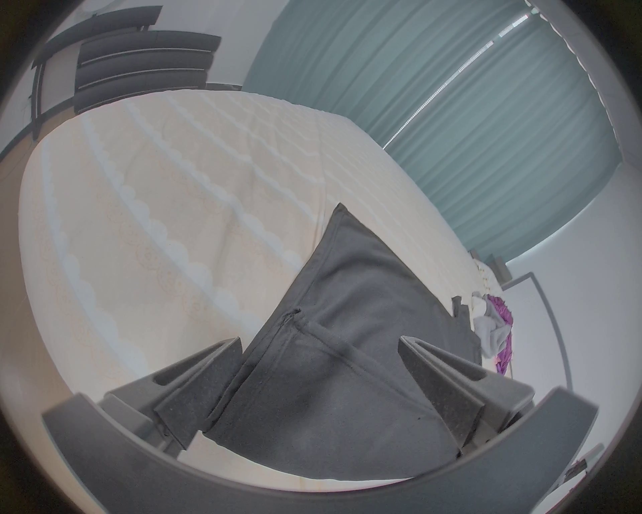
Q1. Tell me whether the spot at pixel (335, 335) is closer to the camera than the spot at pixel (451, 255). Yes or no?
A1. yes

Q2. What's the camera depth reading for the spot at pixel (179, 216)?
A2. 12.7 centimeters

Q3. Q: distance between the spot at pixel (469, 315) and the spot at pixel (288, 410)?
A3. 59.6 centimeters

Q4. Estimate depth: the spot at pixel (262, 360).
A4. 11.3 centimeters

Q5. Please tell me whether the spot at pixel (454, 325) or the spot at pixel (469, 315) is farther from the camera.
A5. the spot at pixel (469, 315)

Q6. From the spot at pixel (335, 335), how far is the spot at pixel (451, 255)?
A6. 74.8 centimeters

